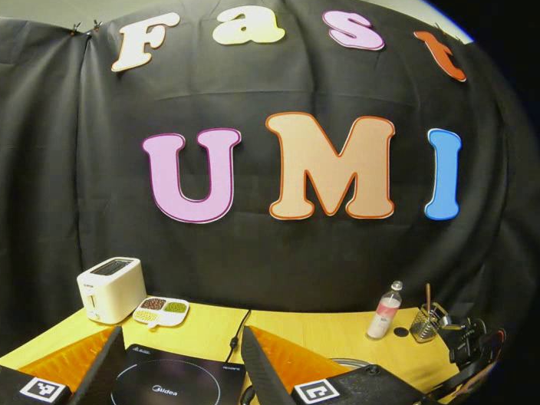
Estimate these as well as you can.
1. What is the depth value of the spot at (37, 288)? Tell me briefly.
It's 491 millimeters away.
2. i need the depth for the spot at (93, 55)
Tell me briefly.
664 millimeters or so.
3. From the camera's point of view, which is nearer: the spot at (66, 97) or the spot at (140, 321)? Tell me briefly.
It looks like the spot at (140, 321) is nearer.
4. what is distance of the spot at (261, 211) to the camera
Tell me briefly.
674 millimeters, roughly.
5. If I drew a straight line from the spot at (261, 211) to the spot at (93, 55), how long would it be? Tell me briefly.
Looks like 1004 millimeters.
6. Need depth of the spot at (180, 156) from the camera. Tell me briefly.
The camera is 672 millimeters from the spot at (180, 156).
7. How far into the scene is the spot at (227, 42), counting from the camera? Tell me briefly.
636 millimeters.
